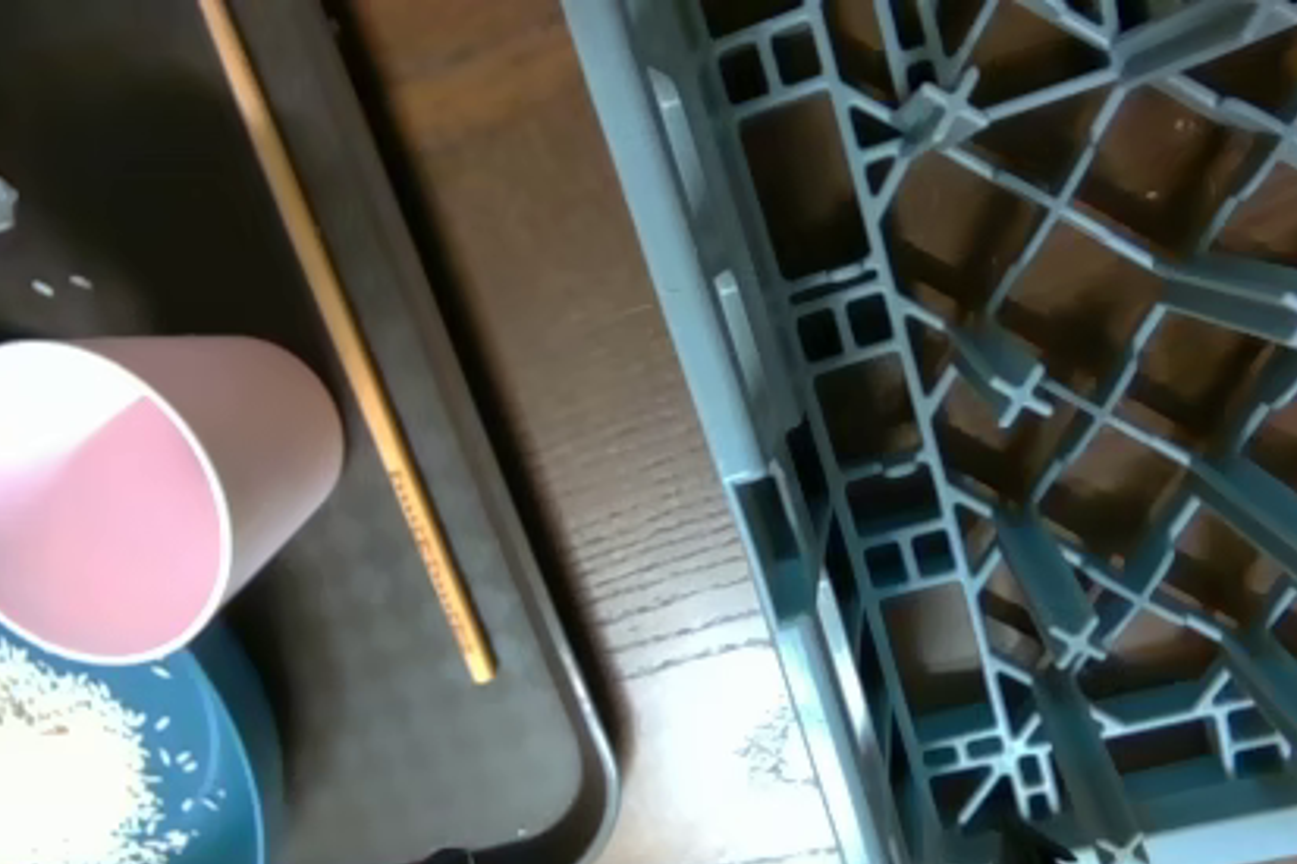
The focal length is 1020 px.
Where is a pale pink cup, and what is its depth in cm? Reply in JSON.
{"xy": [133, 457], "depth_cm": 28.8}
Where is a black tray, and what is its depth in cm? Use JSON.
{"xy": [431, 765], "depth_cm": 34.5}
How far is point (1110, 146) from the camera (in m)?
0.257
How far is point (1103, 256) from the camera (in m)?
0.266
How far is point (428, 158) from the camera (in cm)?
27.9
